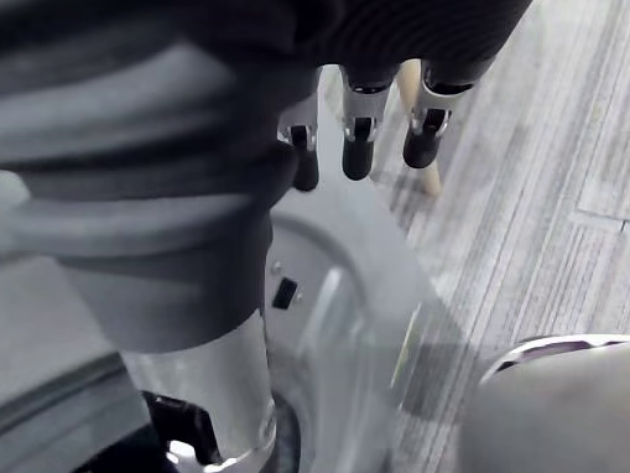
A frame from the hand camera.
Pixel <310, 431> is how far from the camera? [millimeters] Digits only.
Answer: 267
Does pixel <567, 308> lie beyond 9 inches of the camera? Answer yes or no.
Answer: yes
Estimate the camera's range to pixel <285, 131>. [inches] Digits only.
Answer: 5.4
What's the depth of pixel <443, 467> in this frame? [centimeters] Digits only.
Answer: 51.2
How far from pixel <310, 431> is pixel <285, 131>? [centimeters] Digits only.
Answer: 22.1
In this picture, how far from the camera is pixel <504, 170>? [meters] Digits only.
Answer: 0.604
